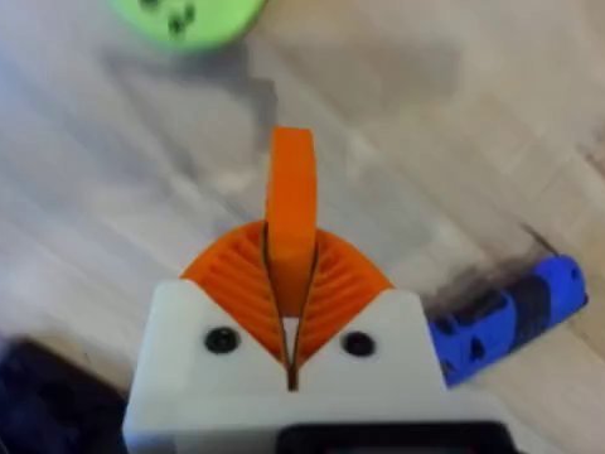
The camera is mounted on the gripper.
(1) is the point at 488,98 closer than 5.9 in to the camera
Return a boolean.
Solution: false
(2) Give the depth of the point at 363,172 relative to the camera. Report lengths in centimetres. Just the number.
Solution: 30.6
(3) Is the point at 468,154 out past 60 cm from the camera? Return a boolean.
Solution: false
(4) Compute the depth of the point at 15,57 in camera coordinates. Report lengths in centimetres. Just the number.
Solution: 24.6
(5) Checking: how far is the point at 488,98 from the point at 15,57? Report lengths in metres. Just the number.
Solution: 0.282
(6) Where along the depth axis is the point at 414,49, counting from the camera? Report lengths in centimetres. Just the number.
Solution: 28.1
